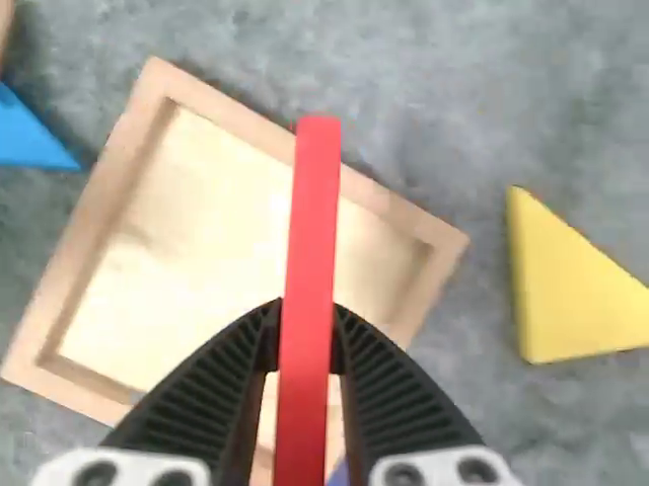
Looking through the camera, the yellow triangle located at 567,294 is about 0.17m away.
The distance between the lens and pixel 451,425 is 0.08m.
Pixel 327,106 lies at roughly 0.16m from the camera.
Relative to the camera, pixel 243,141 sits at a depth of 0.16m.
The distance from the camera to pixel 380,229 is 0.17m.
